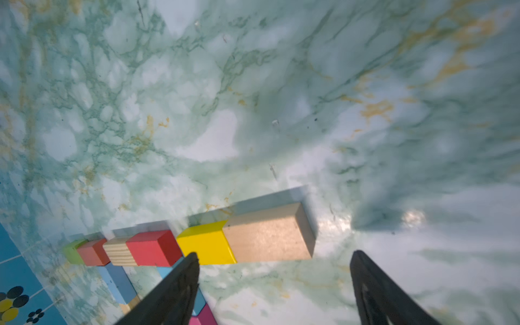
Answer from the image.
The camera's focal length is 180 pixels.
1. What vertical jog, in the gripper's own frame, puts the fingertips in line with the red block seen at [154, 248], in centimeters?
5.9 centimeters down
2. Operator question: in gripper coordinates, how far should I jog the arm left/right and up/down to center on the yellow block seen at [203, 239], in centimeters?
5.2 centimeters left and 2.6 centimeters down
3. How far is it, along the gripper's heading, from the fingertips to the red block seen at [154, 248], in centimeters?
5.5 centimeters
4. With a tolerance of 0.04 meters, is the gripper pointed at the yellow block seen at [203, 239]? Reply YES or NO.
NO
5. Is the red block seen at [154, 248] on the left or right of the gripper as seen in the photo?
Left
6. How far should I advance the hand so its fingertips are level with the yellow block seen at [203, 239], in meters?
0.036 meters
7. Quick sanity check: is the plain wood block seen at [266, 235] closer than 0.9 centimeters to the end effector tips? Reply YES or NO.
NO
